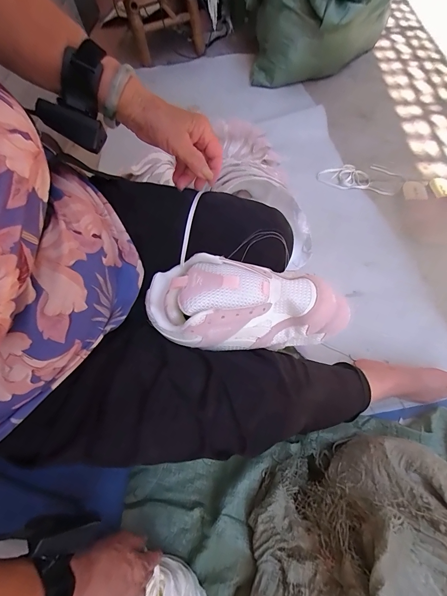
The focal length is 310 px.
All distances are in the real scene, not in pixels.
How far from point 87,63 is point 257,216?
24.8 centimetres

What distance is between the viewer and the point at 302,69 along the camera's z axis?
1128 millimetres

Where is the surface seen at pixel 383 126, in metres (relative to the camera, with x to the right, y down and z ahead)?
(0.553, -0.593, 1.068)

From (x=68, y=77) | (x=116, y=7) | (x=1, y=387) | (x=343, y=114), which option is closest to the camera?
(x=1, y=387)

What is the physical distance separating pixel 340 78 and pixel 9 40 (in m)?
1.209

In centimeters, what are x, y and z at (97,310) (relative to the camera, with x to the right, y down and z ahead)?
(-13.4, 1.3, 32.7)

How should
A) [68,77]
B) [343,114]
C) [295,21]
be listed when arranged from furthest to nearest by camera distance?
1. [343,114]
2. [295,21]
3. [68,77]

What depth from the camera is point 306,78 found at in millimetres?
1161

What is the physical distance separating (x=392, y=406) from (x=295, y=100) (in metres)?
1.052

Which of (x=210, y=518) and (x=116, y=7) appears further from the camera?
(x=116, y=7)

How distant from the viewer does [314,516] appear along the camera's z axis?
0.462 m

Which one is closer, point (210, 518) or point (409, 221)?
point (210, 518)

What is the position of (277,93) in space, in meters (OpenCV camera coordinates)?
(0.203, -0.765, 1.154)

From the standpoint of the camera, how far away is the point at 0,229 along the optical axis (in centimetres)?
20.3

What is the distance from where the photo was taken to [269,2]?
102.0 cm

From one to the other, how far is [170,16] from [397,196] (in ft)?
3.685

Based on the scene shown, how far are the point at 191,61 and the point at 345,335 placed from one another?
1348 mm

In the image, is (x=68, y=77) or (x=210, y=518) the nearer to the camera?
(x=68, y=77)

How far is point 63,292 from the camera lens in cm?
28.1

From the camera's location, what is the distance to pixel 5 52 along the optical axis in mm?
298

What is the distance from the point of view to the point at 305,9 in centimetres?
96.4

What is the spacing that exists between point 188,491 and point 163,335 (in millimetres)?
368

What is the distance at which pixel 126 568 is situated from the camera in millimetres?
372
